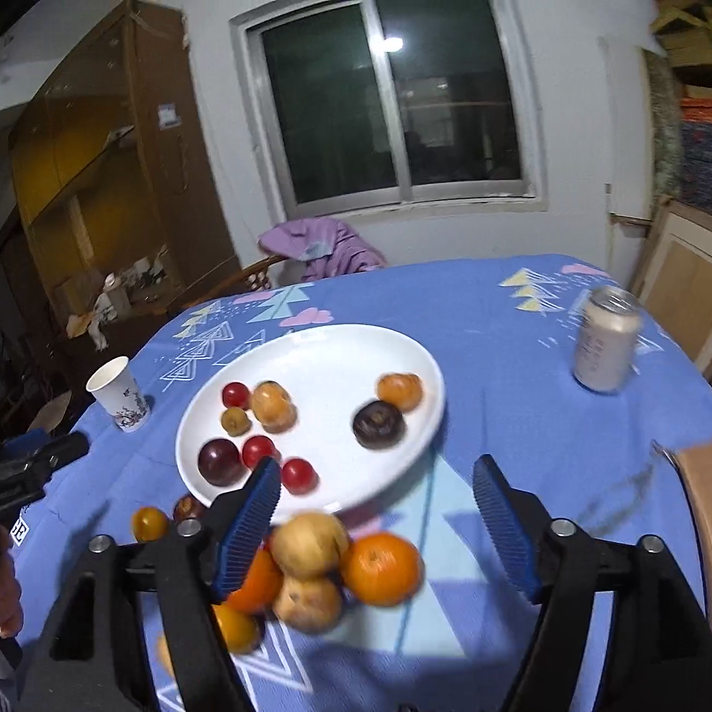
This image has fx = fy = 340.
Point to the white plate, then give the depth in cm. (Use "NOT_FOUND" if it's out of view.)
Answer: (333, 361), 37.9 cm
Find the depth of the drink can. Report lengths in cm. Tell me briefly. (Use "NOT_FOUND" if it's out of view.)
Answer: About 25.1 cm from the camera.
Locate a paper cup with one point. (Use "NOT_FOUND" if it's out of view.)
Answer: (118, 395)
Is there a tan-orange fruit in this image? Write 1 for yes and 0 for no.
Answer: 1
